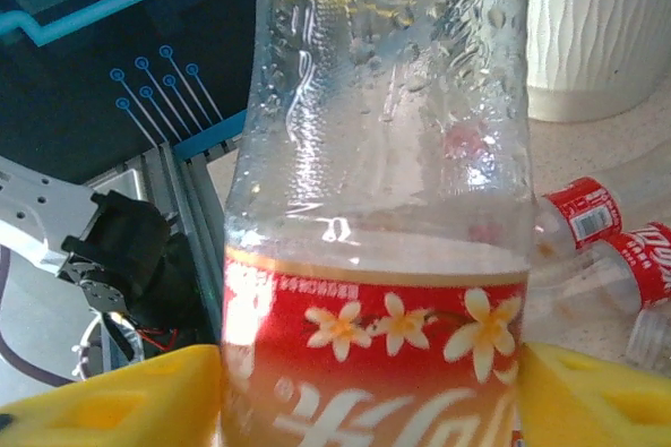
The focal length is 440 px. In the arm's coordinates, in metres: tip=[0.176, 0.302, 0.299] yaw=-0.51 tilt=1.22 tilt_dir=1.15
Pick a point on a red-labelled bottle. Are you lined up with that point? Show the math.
Red-labelled bottle: pixel (376, 380)
Going straight down, the gripper lands at: (368, 367)
Error right in the image ~ 0.007 m
Error up in the image ~ -0.012 m
Image right, in the arm's axes = (cos(yaw), sin(yaw)) = (cos(-0.51), sin(-0.51)) = (0.873, -0.488)
Image up, in the arm's axes = (-sin(yaw), cos(yaw)) = (0.488, 0.873)
Move = error right * image right + error up * image up = 0.007 * (0.873, -0.488) + (-0.012) * (0.488, 0.873) = (0.000, -0.014) m
Goal = tip + move = (0.176, 0.302) + (0.000, -0.014) = (0.176, 0.288) m
Distance to move = sqrt(0.000**2 + (-0.014)**2) = 0.014 m
Lined up (within 0.02 m)? 0.014 < 0.02, so yes
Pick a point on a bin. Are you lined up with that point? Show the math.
Bin: pixel (610, 18)
Going straight down, the gripper lands at: (368, 367)
Error right in the image ~ 0.202 m
Error up in the image ~ 0.366 m
Image right, in the arm's axes = (cos(yaw), sin(yaw)) = (cos(-0.51), sin(-0.51)) = (0.873, -0.488)
Image up, in the arm's axes = (-sin(yaw), cos(yaw)) = (0.488, 0.873)
Move = error right * image right + error up * image up = 0.202 * (0.873, -0.488) + 0.366 * (0.488, 0.873) = (0.355, 0.221) m
Goal = tip + move = (0.176, 0.302) + (0.355, 0.221) = (0.531, 0.523) m
Distance to move = sqrt(0.355**2 + 0.221**2) = 0.418 m
Lined up (within 0.02 m)? 0.418 >= 0.02, so no
